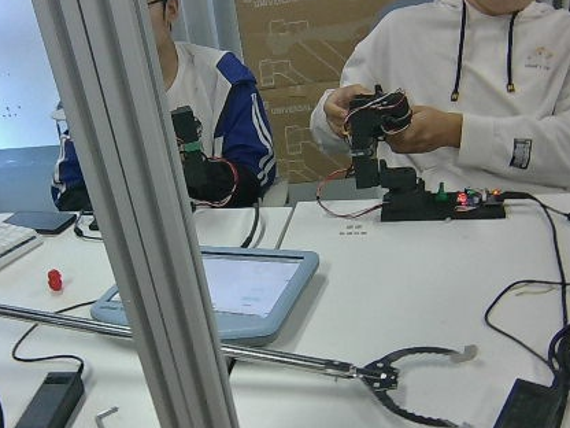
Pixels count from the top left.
(1) Depth difference? the white desk @ column 407, row 325 vs. the aluminium post @ column 134, row 187. (in cm)
Solution: 42.5 cm.
(2) Estimate the distance between the camera and the point at column 518, row 366. (in cm)
Solution: 74.5 cm.
(3) Could you estimate how far the point at column 536, row 133 is from the camera, in cm?
Solution: 127.3 cm.
(4) In three-dimensional space, how far apart are the white desk @ column 407, row 325 and the aluminium post @ column 134, row 187, in cm?
Solution: 52.2 cm.
(5) Guess how far the point at column 463, row 200 is from the lens. (in cm)
Solution: 108.7 cm.
(6) Depth of the point at column 504, row 290 minus depth of the point at column 163, row 174, in cm?
Solution: 47.7 cm.
(7) Quick sanity check: the point at column 463, row 360 more than 100 cm out from the camera? Write 1 for yes and 0 for no.
Solution: 0
(8) Please report the distance between the lens and the point at column 473, row 412. (in cm)
Solution: 69.1 cm.
